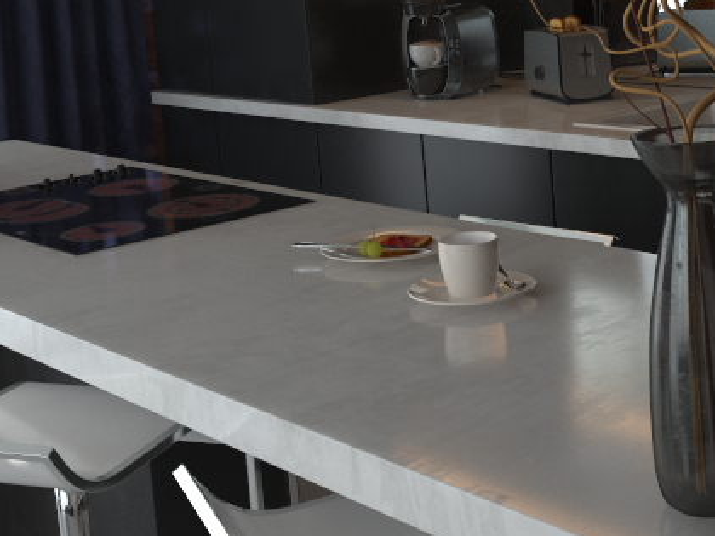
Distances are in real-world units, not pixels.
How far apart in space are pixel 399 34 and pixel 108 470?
271cm

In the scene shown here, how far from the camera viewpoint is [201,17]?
188 inches

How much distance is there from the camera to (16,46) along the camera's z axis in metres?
4.88

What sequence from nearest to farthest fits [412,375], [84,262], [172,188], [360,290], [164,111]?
[412,375] → [360,290] → [84,262] → [172,188] → [164,111]

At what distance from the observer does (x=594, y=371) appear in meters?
1.78

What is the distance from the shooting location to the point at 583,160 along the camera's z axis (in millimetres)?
3485

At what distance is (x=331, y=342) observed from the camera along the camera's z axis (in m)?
2.00

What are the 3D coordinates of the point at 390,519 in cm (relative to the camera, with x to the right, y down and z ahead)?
(4, 28, 174)

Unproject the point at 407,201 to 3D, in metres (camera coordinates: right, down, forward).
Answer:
(0.14, -0.18, 4.08)

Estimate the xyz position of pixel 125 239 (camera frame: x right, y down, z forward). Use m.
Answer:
(-0.41, -0.06, 2.74)

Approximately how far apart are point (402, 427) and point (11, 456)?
1.71 feet

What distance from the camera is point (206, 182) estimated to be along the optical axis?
3.24 meters

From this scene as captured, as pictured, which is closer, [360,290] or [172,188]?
[360,290]

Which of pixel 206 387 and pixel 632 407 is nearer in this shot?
pixel 632 407

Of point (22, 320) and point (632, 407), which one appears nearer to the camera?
point (632, 407)

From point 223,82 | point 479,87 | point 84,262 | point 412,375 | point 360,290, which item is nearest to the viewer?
point 412,375

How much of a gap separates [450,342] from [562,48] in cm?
208

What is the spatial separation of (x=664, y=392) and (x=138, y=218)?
1901 mm

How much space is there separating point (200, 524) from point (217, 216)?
0.59 m

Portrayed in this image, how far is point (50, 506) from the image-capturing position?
2.89 m

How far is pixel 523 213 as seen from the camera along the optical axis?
3.70 metres

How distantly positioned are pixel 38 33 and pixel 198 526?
2.64m

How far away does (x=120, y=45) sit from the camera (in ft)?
16.5
